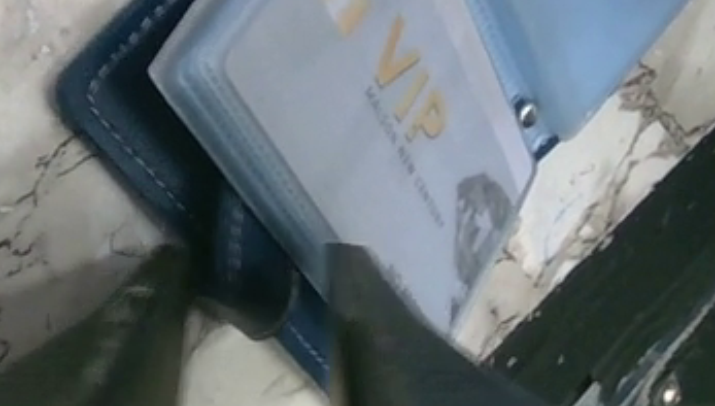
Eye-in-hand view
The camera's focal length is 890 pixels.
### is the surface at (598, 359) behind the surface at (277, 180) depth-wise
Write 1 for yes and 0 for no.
1

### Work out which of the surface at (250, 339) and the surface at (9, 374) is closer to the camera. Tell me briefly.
The nearer one is the surface at (9, 374).

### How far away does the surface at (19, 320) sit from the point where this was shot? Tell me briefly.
13.6 centimetres, roughly.

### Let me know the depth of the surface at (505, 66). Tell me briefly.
18.9 centimetres from the camera.

